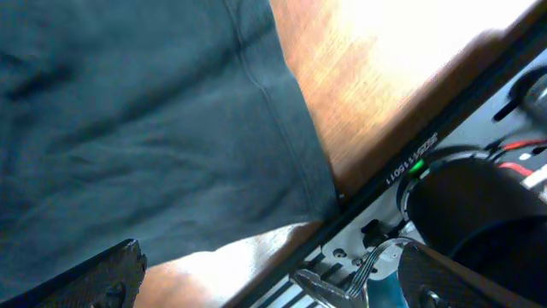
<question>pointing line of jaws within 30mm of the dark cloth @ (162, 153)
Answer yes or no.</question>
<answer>No</answer>
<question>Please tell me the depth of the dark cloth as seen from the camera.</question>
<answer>That's 208mm.</answer>
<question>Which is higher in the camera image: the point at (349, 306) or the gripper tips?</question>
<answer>In the camera image, the gripper tips appear higher than the point at (349, 306).</answer>
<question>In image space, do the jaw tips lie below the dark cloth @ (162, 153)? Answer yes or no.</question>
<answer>Yes.</answer>
